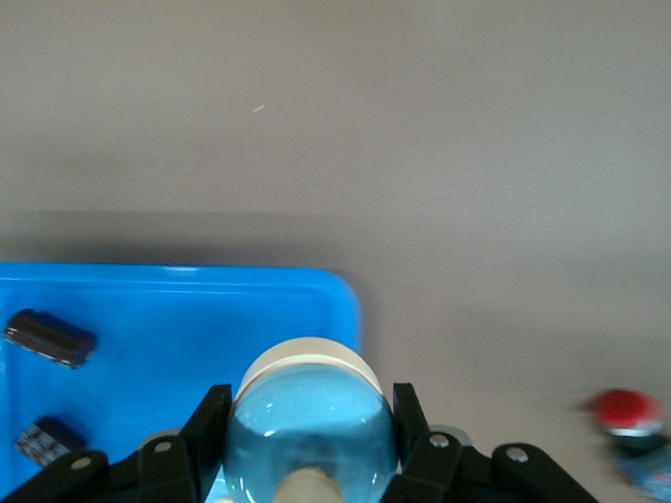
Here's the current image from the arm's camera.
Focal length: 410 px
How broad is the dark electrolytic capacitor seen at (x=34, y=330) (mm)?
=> 31
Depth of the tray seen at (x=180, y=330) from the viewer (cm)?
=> 33.8
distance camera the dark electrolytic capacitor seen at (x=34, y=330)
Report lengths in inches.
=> 12.5
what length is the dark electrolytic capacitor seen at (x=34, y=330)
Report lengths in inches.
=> 2.6
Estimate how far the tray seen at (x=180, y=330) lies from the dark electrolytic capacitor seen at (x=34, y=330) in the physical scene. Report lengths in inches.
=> 4.4
